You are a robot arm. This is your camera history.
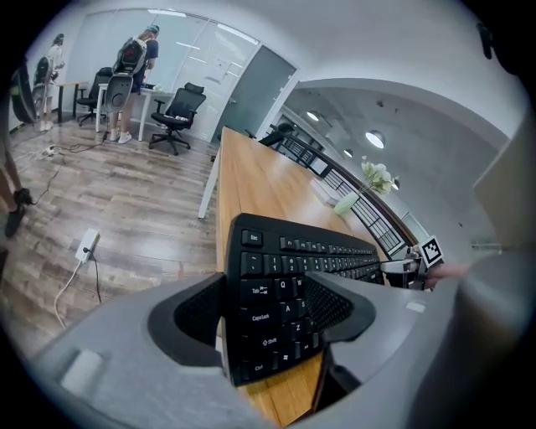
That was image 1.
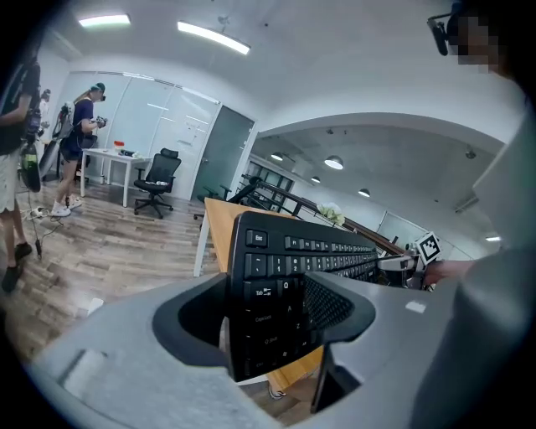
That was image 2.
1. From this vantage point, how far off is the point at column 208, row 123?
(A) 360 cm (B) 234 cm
(B) 234 cm
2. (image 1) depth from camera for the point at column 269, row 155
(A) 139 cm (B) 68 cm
(B) 68 cm
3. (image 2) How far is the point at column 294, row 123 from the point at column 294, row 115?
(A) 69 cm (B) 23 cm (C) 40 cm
(B) 23 cm
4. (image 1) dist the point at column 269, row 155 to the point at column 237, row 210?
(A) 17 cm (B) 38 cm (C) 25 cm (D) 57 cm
(D) 57 cm
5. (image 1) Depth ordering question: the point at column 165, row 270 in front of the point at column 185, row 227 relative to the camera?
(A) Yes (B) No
(A) Yes
